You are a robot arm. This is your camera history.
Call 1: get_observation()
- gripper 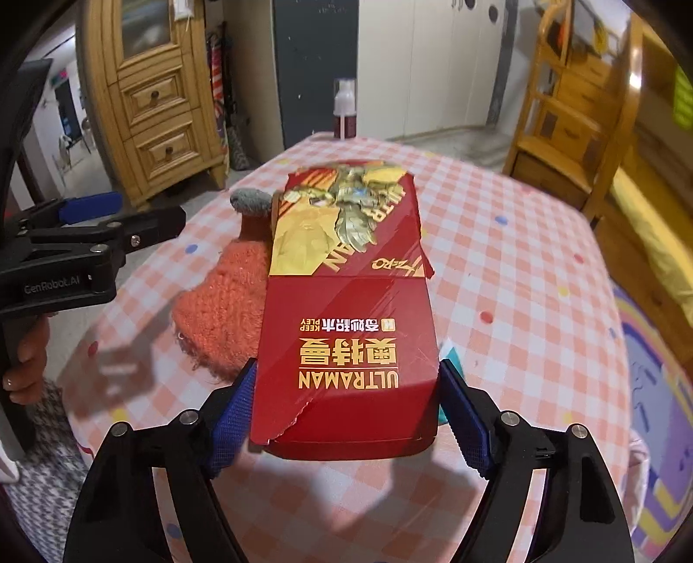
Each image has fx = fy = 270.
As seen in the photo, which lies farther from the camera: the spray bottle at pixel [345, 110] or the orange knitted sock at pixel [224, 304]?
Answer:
The spray bottle.
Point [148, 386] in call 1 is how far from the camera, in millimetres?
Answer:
Around 122mm.
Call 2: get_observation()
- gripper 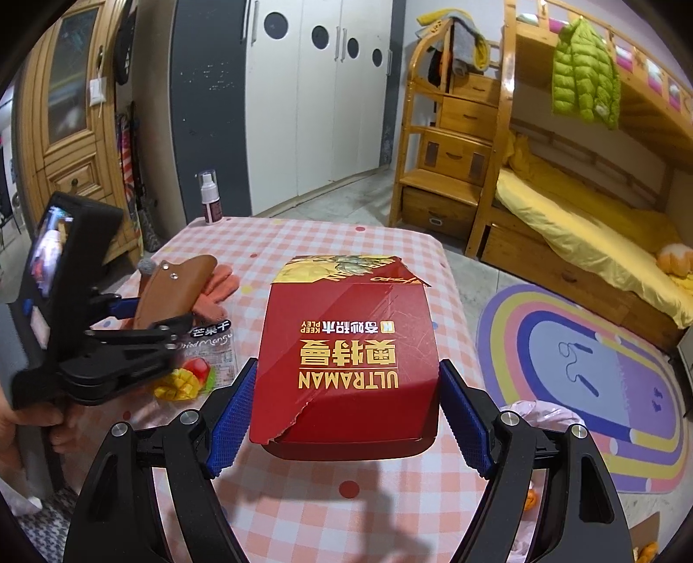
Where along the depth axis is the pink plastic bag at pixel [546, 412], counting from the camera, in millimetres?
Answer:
Around 305mm.
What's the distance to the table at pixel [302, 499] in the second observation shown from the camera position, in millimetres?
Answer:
Around 124mm.
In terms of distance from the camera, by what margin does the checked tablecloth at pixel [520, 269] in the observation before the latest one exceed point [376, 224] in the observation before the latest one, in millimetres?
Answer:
Around 39mm.
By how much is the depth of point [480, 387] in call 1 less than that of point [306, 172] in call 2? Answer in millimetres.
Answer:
1467mm.
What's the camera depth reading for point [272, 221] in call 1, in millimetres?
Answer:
Around 155mm.
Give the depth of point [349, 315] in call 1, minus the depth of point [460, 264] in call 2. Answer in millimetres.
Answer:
-1059mm.
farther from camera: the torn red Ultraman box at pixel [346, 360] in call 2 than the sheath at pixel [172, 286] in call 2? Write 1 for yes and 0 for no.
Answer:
0
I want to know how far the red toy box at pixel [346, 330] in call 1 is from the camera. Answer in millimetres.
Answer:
Around 117mm.
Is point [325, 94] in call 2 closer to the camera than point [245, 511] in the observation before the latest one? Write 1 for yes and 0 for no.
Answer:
0
